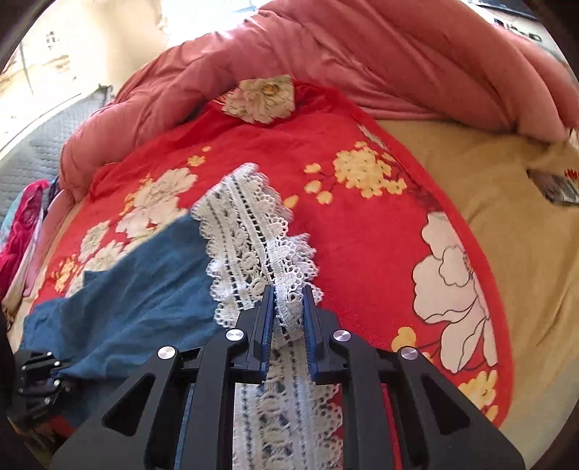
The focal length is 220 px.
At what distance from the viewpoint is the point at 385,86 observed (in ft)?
0.916

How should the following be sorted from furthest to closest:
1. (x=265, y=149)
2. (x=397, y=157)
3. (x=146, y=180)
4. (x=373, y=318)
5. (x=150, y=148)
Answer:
1. (x=150, y=148)
2. (x=146, y=180)
3. (x=265, y=149)
4. (x=397, y=157)
5. (x=373, y=318)

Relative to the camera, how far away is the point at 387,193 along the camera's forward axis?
178mm

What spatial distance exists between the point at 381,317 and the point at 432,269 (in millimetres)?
49

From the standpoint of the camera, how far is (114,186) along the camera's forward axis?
0.456m

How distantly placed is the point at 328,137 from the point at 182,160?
287 mm

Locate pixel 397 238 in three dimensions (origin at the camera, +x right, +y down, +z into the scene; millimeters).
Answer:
(80, 0, 147)

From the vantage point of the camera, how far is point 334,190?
7.85 inches

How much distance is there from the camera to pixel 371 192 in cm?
18.3

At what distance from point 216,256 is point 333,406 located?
0.415 feet

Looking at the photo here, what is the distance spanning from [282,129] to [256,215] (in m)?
0.234

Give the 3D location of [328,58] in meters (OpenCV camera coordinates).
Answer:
(0.078, -0.342, 0.316)

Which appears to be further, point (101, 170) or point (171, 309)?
point (101, 170)

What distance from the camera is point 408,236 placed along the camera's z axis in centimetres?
14.5

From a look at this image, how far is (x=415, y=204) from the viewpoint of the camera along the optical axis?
0.162m

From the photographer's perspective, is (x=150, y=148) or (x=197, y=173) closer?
(x=197, y=173)

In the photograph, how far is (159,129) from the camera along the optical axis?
45.8 centimetres
